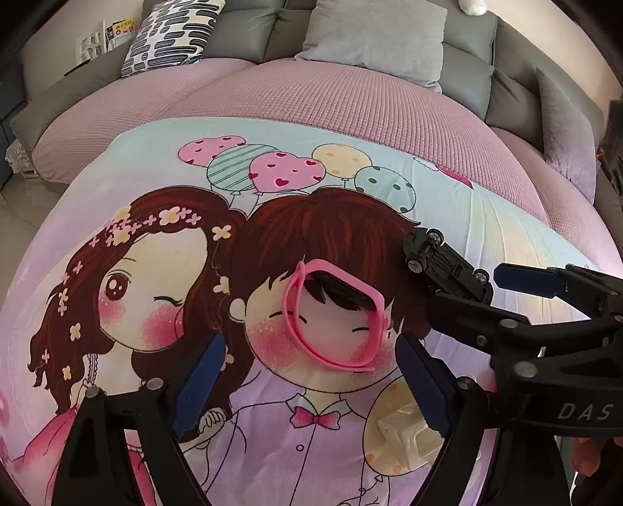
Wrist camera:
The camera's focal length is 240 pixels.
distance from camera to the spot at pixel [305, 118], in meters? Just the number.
0.284
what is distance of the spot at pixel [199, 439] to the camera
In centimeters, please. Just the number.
8.5
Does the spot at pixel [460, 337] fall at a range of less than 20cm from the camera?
Yes.
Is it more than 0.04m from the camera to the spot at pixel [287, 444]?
Yes.
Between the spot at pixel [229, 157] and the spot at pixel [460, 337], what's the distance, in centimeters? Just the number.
21.0
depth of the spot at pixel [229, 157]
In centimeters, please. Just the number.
19.3
